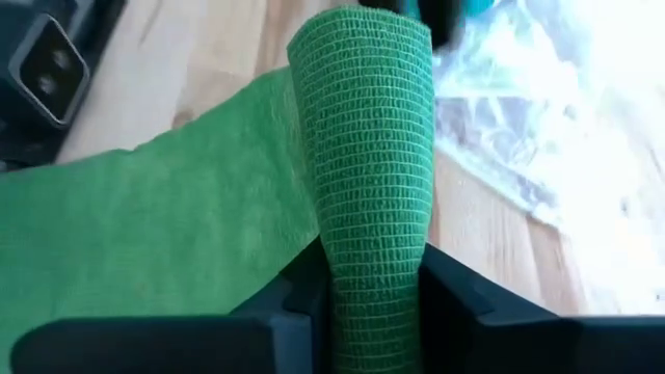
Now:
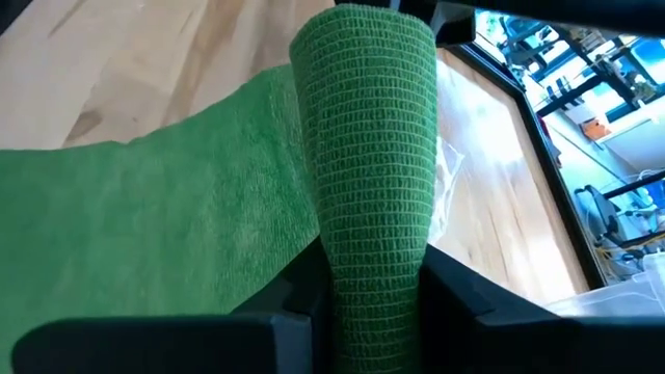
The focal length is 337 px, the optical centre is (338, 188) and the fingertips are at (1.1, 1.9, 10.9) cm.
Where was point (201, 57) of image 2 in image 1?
[274, 32]
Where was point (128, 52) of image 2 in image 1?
[206, 45]
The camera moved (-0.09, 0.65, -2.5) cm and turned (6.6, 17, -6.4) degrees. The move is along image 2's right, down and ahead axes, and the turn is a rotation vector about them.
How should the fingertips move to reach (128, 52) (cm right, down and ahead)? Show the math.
Match in image 1: (206, 45)
Lens distortion: small, but there's too little parallax to triangulate reliably
Estimated depth ≈ 24.6 cm
Right of the camera ≈ -15.5 cm
Down from the camera ≈ -10.0 cm
From the fingertips = (right, down, depth) - fingertips = (-15.5, -10.0, 24.6) - (1.1, 1.9, 10.9) = (-16.6, -11.9, 13.7) cm
Is that point where the fingertips would close? no
